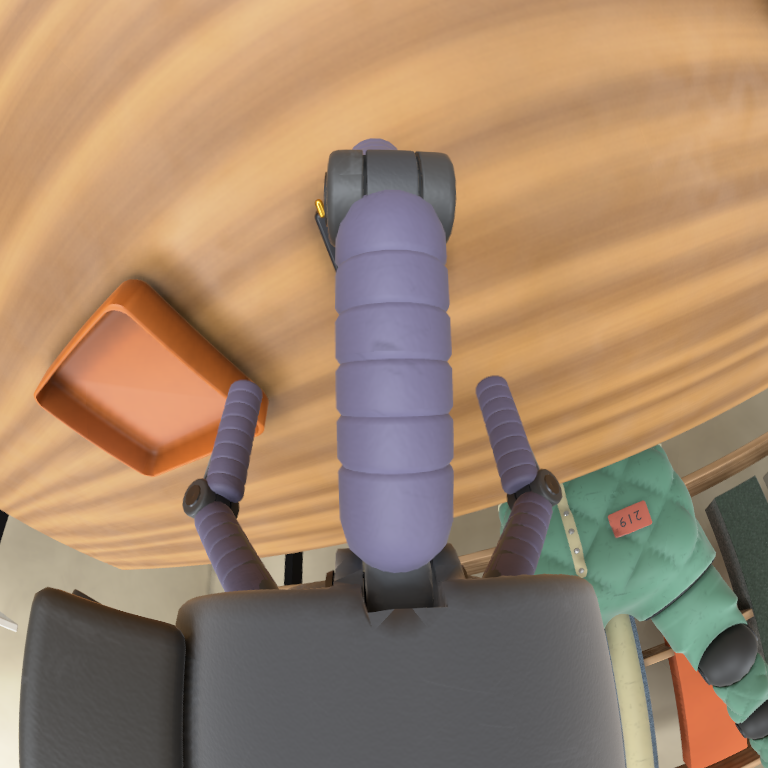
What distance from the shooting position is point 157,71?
3.38 inches

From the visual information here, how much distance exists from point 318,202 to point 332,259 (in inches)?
1.04

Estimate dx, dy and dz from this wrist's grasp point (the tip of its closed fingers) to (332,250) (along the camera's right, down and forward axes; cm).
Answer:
(-1.6, -3.5, 1.5)

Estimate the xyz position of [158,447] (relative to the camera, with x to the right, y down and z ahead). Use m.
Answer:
(-0.170, 0.048, 0.249)

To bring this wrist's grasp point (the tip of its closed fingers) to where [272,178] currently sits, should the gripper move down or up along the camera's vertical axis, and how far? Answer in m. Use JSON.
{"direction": "up", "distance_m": 0.060}

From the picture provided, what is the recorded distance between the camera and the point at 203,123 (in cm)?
10.6

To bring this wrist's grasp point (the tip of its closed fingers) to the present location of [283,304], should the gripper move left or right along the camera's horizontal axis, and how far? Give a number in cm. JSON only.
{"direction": "left", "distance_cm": 4.3}

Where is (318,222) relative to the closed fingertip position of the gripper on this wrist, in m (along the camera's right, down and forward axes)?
(-0.021, -0.043, 0.006)

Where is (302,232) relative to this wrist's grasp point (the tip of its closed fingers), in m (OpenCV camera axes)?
(-0.029, -0.044, 0.016)

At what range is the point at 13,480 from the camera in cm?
31.2

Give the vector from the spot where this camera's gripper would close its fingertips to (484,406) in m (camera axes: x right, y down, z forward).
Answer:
(0.044, 0.028, 0.013)

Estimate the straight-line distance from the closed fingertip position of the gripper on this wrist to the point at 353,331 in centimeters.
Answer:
9.0

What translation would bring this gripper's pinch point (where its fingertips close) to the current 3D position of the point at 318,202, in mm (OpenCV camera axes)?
(-20, -48, -2)

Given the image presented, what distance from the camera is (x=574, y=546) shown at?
1.610 ft

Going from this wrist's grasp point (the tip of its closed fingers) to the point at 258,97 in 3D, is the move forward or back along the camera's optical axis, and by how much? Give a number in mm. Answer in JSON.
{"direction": "back", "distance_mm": 27}

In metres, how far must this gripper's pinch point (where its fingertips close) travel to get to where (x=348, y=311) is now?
0.089

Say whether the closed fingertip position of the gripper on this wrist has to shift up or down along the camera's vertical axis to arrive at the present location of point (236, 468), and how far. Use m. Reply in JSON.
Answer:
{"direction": "down", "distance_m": 0.047}

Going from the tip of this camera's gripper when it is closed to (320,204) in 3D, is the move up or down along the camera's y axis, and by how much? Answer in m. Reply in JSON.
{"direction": "up", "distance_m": 0.048}
